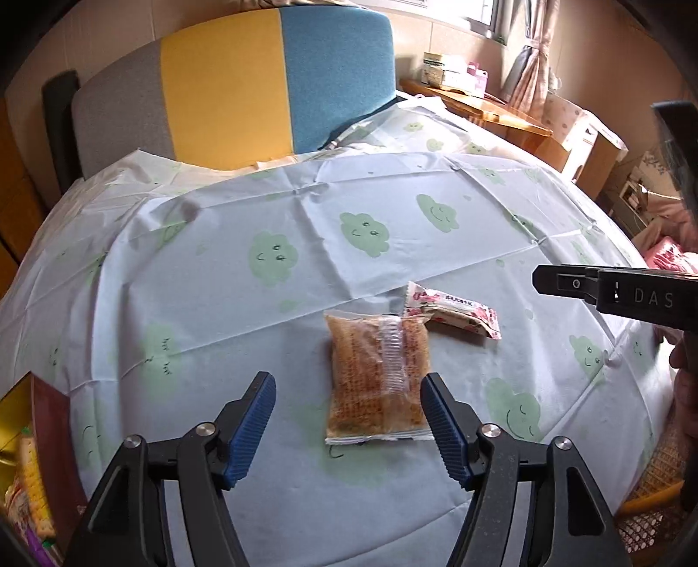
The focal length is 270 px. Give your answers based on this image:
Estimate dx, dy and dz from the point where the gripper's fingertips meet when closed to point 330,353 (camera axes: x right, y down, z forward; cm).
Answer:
(-1.1, -0.1, 5.3)

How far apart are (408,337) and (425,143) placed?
62.8 centimetres

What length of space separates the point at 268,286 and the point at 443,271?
155 mm

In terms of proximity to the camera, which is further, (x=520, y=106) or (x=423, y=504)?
(x=520, y=106)

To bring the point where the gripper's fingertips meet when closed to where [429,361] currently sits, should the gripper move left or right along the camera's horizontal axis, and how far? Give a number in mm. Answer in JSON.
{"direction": "right", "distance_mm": 53}

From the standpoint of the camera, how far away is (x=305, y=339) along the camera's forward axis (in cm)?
18.8

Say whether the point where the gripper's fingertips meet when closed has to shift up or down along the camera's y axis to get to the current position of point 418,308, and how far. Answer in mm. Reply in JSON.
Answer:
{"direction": "up", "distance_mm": 32}

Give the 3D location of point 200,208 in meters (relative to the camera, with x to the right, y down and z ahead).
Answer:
(-0.166, -0.109, 0.260)

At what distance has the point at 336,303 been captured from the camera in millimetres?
207

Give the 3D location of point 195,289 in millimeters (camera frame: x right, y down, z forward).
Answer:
(-131, -13, 207)

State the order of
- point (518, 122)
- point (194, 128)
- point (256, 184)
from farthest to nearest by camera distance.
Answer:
point (518, 122)
point (194, 128)
point (256, 184)

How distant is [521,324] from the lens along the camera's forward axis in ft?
0.670

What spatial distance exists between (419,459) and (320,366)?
0.090m

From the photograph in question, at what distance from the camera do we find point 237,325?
0.625 ft

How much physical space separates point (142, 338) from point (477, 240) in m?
0.340

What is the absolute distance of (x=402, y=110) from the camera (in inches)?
25.84

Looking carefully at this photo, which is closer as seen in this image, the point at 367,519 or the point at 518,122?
the point at 367,519

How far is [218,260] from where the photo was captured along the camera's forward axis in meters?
0.227

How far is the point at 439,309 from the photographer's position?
19.4cm

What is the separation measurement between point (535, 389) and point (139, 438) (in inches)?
9.66

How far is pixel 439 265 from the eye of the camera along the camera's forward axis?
0.239 m

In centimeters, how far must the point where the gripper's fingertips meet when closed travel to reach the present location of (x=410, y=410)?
5.0

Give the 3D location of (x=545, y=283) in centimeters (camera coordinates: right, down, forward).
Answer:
(12.5, -1.3, 13.4)

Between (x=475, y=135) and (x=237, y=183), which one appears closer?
(x=237, y=183)

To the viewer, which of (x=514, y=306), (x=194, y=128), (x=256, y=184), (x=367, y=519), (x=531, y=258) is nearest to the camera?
(x=367, y=519)

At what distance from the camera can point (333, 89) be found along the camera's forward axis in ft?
2.108

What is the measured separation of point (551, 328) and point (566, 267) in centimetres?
11.5
